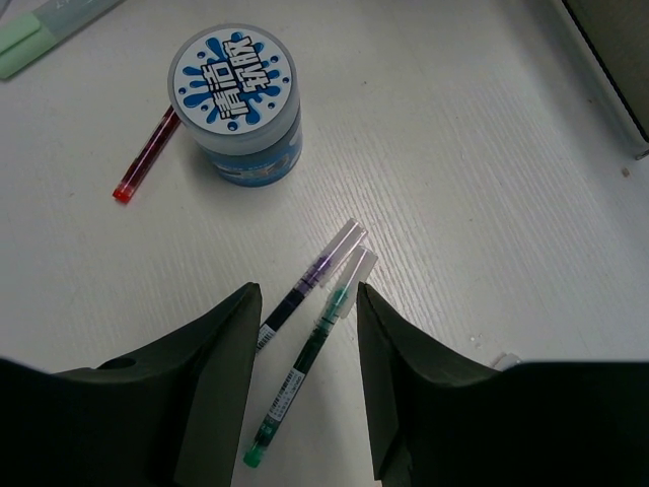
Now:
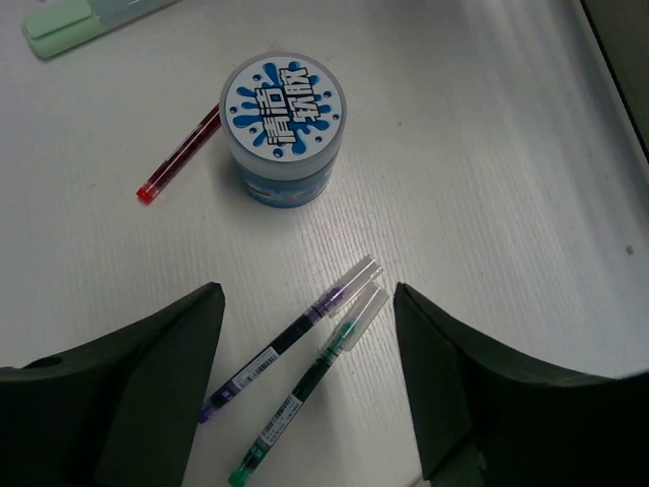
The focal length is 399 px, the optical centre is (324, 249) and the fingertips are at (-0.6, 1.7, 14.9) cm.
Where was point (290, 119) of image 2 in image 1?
[240, 90]
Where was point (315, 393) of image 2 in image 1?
[315, 365]
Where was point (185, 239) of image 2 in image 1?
[167, 233]
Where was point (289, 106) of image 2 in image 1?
[237, 77]
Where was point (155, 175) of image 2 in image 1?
[128, 174]
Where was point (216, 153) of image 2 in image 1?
[185, 143]
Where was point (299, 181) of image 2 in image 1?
[263, 152]
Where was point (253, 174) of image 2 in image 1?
[216, 153]
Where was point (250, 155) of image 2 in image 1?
[206, 133]
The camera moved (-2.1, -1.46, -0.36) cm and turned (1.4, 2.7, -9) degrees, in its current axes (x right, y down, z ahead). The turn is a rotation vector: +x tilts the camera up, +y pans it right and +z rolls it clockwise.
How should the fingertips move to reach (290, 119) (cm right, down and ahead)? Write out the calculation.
Match in image 1: (240, 90)
Lens distortion: small
With the camera's turn undone = (240, 90) rotated by (-1.4, -2.7, 9) degrees = (246, 87)
Parallax in x = 246 - 290 = -44 px
Pixels from centre = 246 - 324 = -78 px
Depth = (focal length * move right - pixels from centre * move ahead) / parallax = (399 * (-2.1) - (-78) * (-0.36)) / (-44) = (-837.9 - 28.08) / (-44) = -865.98 / (-44) = 19.7 cm
Right of the camera = (x - centre x) * depth / focal length = (290 - 324) * 19.7 / 399 = -1.7 cm
Down from the camera = (y - centre y) * depth / focal length = (119 - 249) * 19.7 / 399 = -6.4 cm
From the fingertips = (right, down, depth) - fingertips = (-1.7, -6.4, 19.7) - (-0.6, 1.7, 14.9) = (-1.1, -8.1, 4.8) cm
Between the fingers? no
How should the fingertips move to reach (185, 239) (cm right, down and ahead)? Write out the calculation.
Match in image 1: (167, 233)
Lens distortion: small
With the camera's turn undone = (167, 233) rotated by (-1.4, -2.7, 9) degrees = (149, 216)
Parallax in x = 149 - 185 = -36 px
Pixels from centre = 149 - 324 = -175 px
Depth = (focal length * move right - pixels from centre * move ahead) / parallax = (399 * (-2.1) - (-175) * (-0.36)) / (-36) = (-837.9 - 63) / (-36) = -900.9 / (-36) = 25.0 cm
Right of the camera = (x - centre x) * depth / focal length = (185 - 324) * 25.0 / 399 = -8.7 cm
Down from the camera = (y - centre y) * depth / focal length = (239 - 249) * 25.0 / 399 = -0.6 cm
From the fingertips = (right, down, depth) - fingertips = (-8.7, -0.6, 25.0) - (-0.6, 1.7, 14.9) = (-8.1, -2.3, 10.1) cm
Between the fingers? no
